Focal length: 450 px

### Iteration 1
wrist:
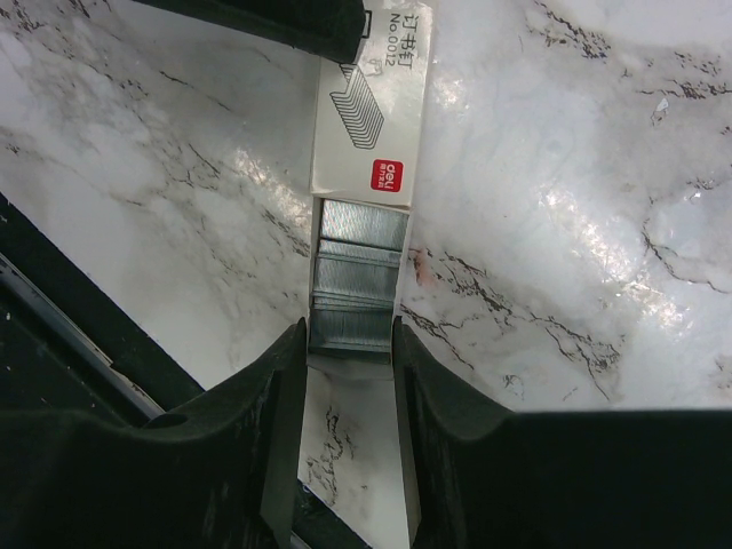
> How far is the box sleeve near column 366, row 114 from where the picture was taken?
approx. 4.9in
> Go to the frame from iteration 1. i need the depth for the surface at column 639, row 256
approx. 5.4in

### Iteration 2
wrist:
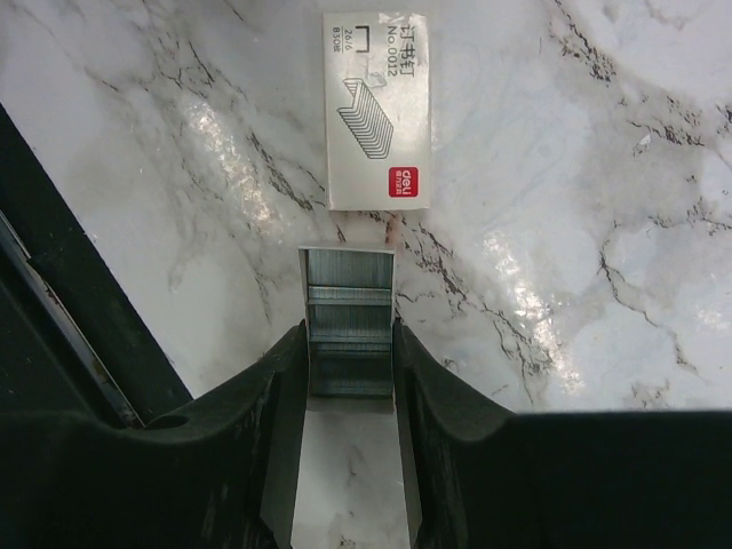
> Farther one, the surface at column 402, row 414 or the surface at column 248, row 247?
the surface at column 248, row 247
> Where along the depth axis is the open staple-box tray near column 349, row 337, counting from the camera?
approx. 5.6in
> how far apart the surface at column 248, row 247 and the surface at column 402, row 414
approx. 3.0in
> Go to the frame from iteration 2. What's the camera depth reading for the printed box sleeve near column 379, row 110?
approx. 4.9in

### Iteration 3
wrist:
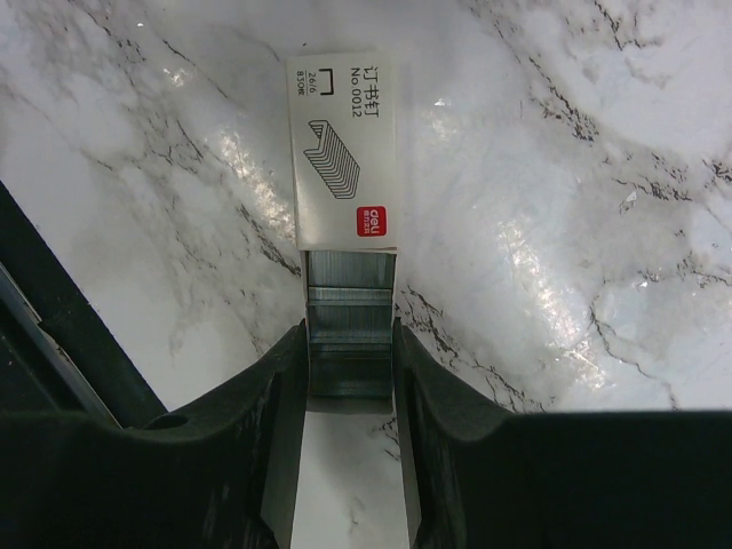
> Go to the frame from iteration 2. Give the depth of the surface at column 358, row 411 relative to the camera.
approx. 5.7in
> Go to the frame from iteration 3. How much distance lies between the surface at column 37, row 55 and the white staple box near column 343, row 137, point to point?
approx. 4.1in
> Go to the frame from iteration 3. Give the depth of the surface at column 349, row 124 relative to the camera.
approx. 4.9in
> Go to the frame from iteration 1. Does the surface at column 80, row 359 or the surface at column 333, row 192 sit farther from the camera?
the surface at column 80, row 359
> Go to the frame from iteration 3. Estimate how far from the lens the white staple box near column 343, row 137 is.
approx. 4.9in
